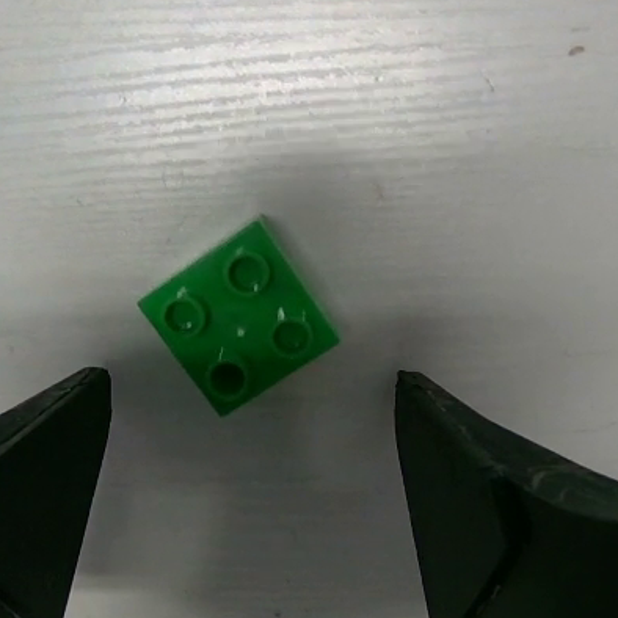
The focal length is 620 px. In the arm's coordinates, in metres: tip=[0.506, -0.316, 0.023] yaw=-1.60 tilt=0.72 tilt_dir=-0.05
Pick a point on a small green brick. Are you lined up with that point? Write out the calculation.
Small green brick: at (237, 316)
Going straight down, the gripper lands at: (250, 384)
Error right in the picture ≈ -0.003 m
Error up in the picture ≈ 0.020 m
Picture right, in the arm's axes = (cos(yaw), sin(yaw)) = (cos(-1.60), sin(-1.60)) = (-0.029, -1.000)
Picture up, in the arm's axes = (-sin(yaw), cos(yaw)) = (1.000, -0.029)
Move = error right · picture right + error up · picture up = -0.003 · (-0.029, -1.000) + 0.020 · (1.000, -0.029) = (0.020, 0.002) m
New position = tip + move = (0.506, -0.316) + (0.020, 0.002) = (0.526, -0.314) m
Distance to move = √(0.020² + 0.002²) = 0.02010 m
Lined up (within 0.02 m)? 0.02010 ≥ 0.02, so no
